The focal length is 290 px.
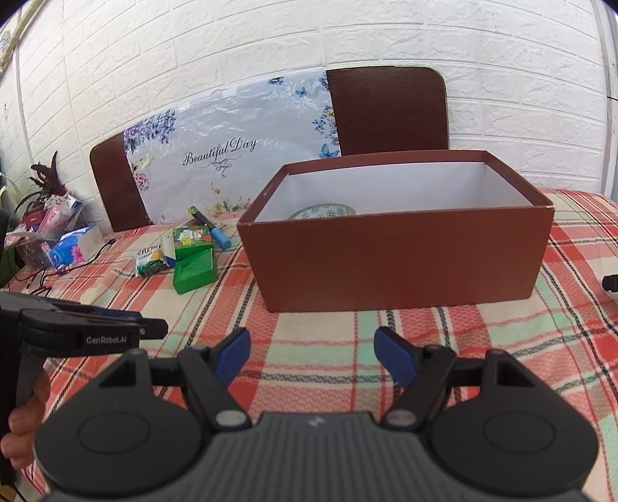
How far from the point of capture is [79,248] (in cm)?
48.8

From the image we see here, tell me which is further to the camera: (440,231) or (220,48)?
(220,48)

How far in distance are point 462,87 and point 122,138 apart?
2.407 ft

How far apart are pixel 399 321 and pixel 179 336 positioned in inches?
8.86

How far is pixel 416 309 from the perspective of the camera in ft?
0.86

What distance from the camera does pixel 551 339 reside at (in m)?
0.19

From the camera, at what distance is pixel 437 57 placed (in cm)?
38.6

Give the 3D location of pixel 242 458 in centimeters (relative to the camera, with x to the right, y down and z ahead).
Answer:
(-1.4, 3.5, 4.3)

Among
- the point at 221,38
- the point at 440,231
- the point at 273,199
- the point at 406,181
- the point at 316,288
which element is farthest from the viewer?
the point at 221,38

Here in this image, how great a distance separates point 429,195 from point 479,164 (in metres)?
0.09

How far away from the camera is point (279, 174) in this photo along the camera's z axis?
35.2 cm

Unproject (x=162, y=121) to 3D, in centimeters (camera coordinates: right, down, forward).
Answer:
(-32.1, -30.5, 48.4)

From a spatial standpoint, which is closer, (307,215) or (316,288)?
(316,288)

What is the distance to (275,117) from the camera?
0.47 metres

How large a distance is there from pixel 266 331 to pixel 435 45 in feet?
1.78

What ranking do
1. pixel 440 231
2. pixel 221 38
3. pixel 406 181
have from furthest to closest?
pixel 221 38
pixel 406 181
pixel 440 231

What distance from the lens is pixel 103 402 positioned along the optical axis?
1.99 inches

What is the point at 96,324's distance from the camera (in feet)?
0.42

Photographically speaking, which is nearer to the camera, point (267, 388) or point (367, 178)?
point (267, 388)

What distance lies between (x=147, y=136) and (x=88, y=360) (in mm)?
478

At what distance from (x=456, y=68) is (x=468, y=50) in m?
0.05

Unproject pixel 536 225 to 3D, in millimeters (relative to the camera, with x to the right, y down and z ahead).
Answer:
(185, -35, 188)

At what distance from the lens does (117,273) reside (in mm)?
415
